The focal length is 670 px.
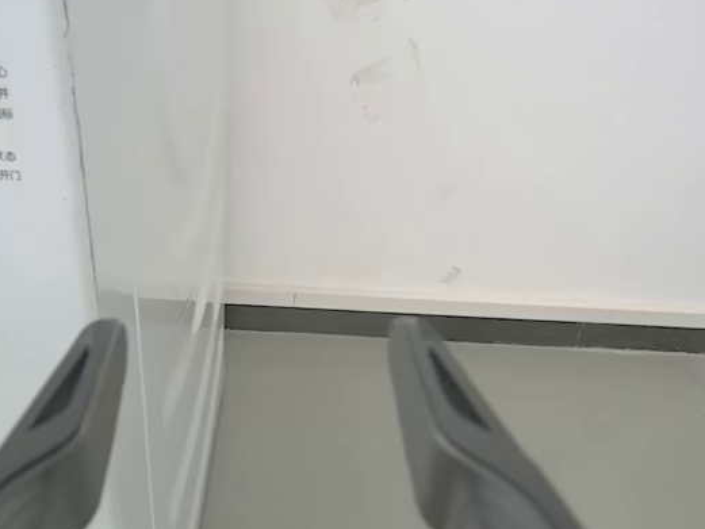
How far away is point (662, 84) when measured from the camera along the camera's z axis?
0.844 metres

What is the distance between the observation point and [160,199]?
355 millimetres

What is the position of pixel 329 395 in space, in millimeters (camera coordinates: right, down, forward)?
(-31, 169, 859)

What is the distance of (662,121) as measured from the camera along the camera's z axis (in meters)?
0.865

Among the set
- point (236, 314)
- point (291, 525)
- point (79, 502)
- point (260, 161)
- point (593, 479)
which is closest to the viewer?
point (79, 502)

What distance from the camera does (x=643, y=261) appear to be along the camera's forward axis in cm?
95.2

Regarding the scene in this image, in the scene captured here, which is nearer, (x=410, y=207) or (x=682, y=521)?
(x=682, y=521)

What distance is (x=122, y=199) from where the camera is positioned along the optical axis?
0.265 metres

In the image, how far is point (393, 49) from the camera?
80.7 cm

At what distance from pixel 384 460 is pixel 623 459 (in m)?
0.276

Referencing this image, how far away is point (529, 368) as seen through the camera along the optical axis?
947mm

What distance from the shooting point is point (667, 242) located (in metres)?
0.941

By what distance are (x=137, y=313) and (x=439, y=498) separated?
24.3 cm

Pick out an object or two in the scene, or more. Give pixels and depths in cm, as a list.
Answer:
- dark skirting (468, 324): 97.1 cm

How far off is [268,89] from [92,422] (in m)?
0.775

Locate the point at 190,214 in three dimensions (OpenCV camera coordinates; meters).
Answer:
(-0.116, -0.036, 0.469)

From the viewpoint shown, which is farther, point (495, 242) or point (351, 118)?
point (495, 242)

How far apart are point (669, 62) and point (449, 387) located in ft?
2.785
